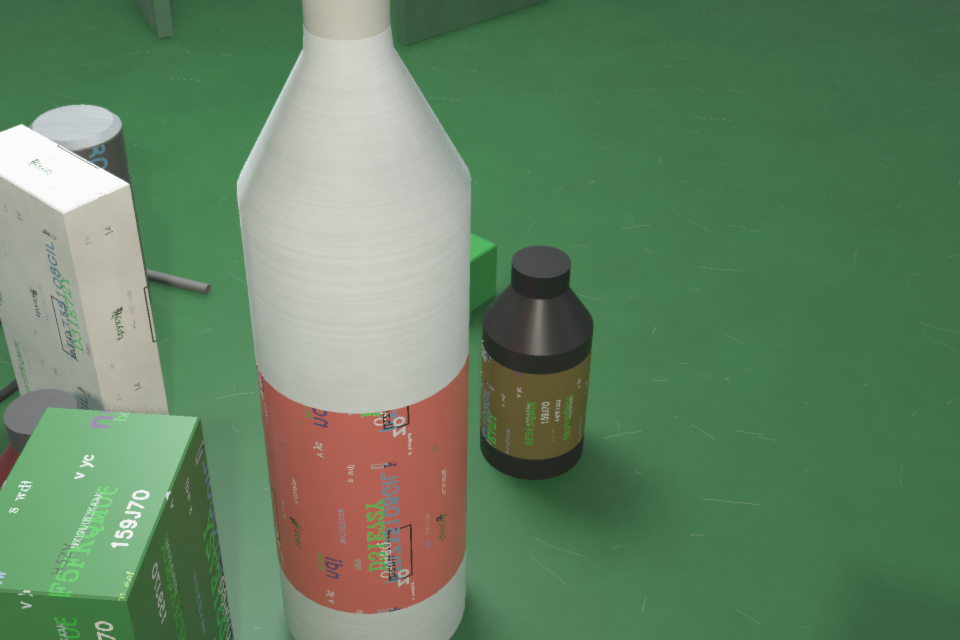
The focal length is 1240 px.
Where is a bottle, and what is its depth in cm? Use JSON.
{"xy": [535, 369], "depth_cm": 63.0}
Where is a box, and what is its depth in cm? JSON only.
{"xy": [74, 280], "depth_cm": 59.5}
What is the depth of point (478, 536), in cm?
64.0
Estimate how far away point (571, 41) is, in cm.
115.2
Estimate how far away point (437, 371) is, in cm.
48.4
